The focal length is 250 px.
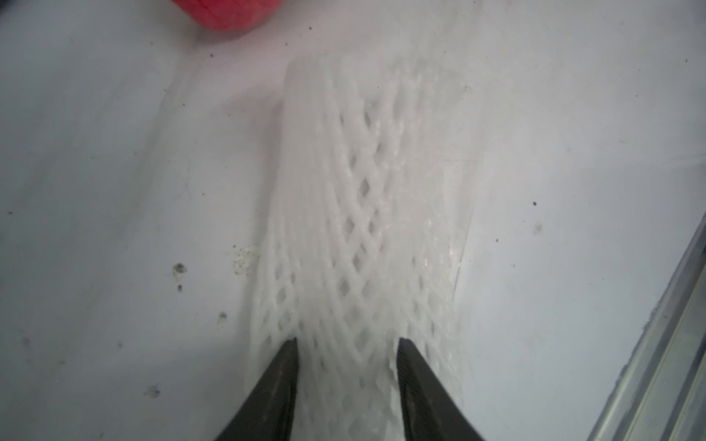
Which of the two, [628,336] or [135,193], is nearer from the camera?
[135,193]

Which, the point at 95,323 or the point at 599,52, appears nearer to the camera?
the point at 95,323

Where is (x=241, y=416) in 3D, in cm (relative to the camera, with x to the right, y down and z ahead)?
(-2.7, 4.7, 6.1)

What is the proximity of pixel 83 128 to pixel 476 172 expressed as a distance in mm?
170

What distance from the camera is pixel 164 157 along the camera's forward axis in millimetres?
95

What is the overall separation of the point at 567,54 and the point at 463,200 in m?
0.131

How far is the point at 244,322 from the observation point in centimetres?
9.6

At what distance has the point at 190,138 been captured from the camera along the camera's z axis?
98 millimetres

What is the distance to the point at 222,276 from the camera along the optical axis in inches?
3.77

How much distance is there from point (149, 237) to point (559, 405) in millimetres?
205

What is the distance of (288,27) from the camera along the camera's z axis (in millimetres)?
114

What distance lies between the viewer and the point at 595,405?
134 millimetres

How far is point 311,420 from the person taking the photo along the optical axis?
91 mm

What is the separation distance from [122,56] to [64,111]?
0.028 metres

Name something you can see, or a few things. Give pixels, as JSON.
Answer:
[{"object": "net", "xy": [362, 191]}]

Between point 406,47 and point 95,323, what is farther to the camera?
point 406,47

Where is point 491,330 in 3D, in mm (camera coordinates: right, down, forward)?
(70, 54, 123)

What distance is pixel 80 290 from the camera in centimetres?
8.4
